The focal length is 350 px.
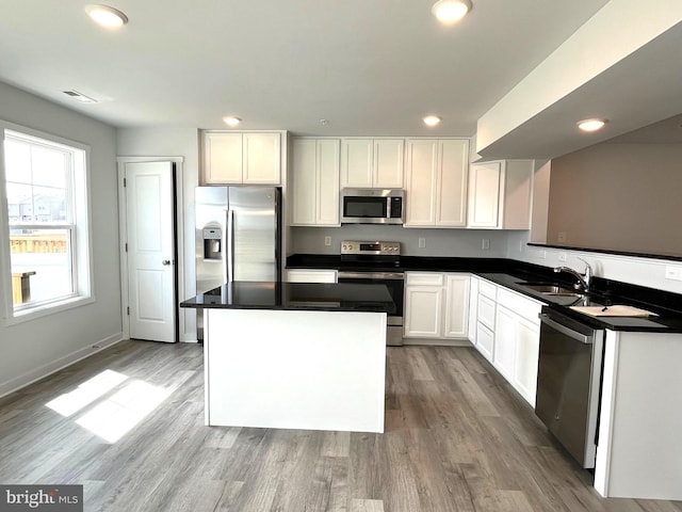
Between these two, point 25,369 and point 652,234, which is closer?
point 25,369

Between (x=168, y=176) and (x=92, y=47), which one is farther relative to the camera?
(x=168, y=176)

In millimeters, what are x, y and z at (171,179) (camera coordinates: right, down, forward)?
(-1896, -850, 3893)

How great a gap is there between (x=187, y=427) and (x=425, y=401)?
5.72ft

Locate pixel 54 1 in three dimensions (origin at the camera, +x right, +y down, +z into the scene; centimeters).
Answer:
(-140, -125, 171)

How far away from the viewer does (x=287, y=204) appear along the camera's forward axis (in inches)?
162

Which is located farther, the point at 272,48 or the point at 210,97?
the point at 210,97

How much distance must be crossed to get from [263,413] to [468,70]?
8.80 ft

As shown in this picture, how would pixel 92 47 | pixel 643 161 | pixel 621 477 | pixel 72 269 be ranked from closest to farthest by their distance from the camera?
pixel 621 477
pixel 92 47
pixel 72 269
pixel 643 161

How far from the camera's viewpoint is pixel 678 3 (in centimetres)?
128

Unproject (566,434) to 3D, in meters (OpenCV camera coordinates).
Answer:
(1.30, 1.03, 2.01)

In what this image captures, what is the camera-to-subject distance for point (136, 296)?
406 cm

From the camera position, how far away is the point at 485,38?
1.96m

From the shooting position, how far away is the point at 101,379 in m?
3.05

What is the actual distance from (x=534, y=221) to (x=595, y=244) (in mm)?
1204

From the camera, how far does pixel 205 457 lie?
6.68ft

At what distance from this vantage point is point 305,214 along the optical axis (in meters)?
4.29

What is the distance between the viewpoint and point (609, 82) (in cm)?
178

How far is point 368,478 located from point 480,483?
1.96ft

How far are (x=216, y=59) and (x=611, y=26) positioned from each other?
2168 millimetres

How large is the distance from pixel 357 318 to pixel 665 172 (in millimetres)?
4667

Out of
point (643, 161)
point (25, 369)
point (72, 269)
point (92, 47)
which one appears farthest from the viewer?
point (643, 161)

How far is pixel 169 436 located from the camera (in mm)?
2225
